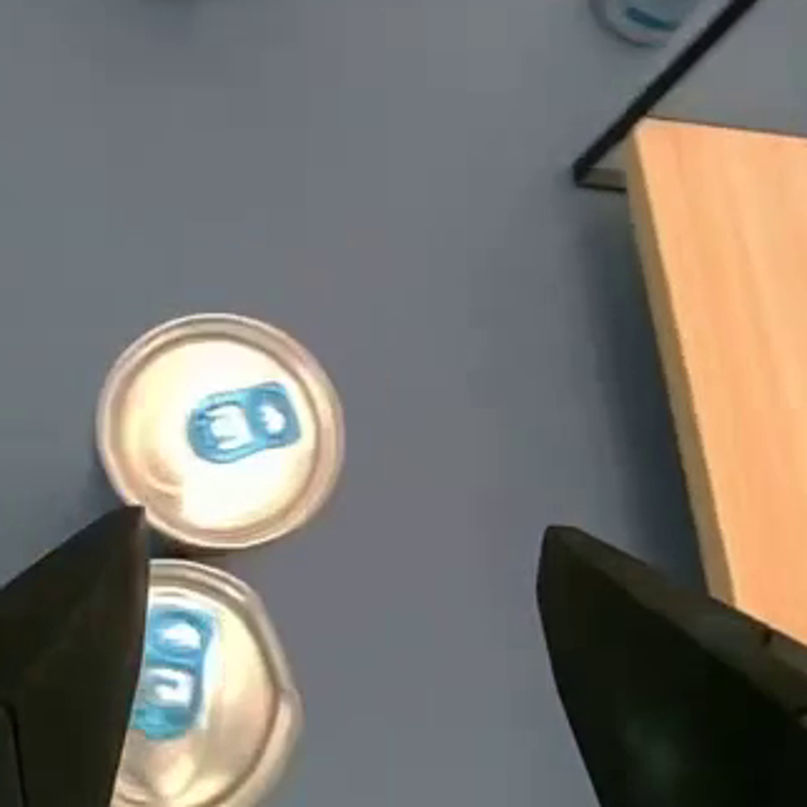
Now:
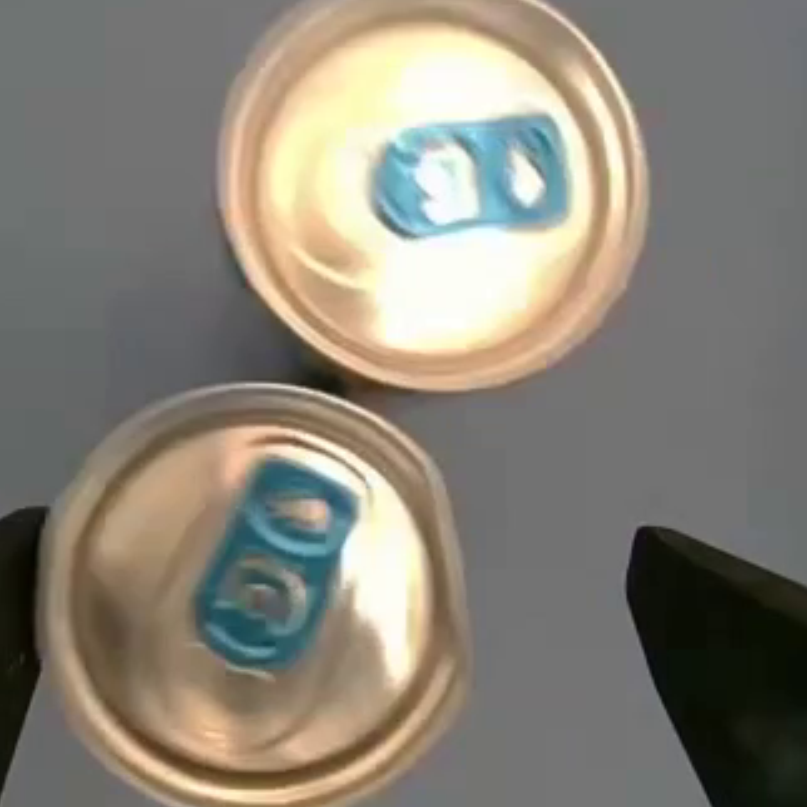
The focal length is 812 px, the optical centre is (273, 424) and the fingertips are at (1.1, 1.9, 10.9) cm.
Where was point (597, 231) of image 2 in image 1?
[318, 443]
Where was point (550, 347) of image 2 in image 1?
[300, 512]
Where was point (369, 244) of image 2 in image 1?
[189, 466]
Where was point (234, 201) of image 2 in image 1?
[106, 450]
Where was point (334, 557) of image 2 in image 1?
[202, 658]
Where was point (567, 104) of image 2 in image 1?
[290, 376]
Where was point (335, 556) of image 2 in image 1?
[203, 657]
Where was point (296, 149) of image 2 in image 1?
[140, 415]
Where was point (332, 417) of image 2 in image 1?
[186, 574]
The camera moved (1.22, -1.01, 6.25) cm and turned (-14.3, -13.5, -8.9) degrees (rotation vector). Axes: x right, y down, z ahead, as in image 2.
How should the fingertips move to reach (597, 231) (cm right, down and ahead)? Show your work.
In image 1: (318, 443)
Lens distortion: small
Corrected for the turn = (318, 443) rotated by (14.3, 13.5, 8.9) degrees = (533, 256)
Parallax in x = 533 − 597 = -64 px
Pixels from centre = 533 − 273 = 260 px
Depth = (focal length × move right − pixels from centre × move ahead) ÷ parallax = (812 × 1.22 − 260 × 6.25) ÷ (-64) = (990.64 − 1625) ÷ (-64) = -634.36 ÷ (-64) = 9.9 cm
Right of the camera = (x − centre x) × depth ÷ focal length = (597 − 273) × 9.9 ÷ 812 = 4.0 cm
Down from the camera = (y − centre y) × depth ÷ focal length = (231 − 424) × 9.9 ÷ 812 = -2.4 cm
From the fingertips = (right, down, depth) − fingertips = (4.0, -2.4, 9.9) − (1.1, 1.9, 10.9) = (2.9, -4.3, -1.0) cm
Between the fingers? no
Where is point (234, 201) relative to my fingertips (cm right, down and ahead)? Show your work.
In image 1: (106, 450)
Lens distortion: small
Corrected for the turn = (106, 450) rotated by (14.3, 13.5, 8.9) degrees = (312, 234)
Parallax in x = 312 − 234 = 78 px
Pixels from centre = 312 − 273 = 39 px
Depth = (focal length × move right − pixels from centre × move ahead) ÷ parallax = (812 × 1.22 − 39 × 6.25) ÷ 78 = (990.64 − 243.75) ÷ 78 = 746.89 ÷ 78 = 9.6 cm
Right of the camera = (x − centre x) × depth ÷ focal length = (234 − 273) × 9.6 ÷ 812 = -0.5 cm
Down from the camera = (y − centre y) × depth ÷ focal length = (201 − 424) × 9.6 ÷ 812 = -2.6 cm
From the fingertips = (right, down, depth) − fingertips = (-0.5, -2.6, 9.6) − (1.1, 1.9, 10.9) = (-1.6, -4.5, -1.3) cm
Between the fingers? no
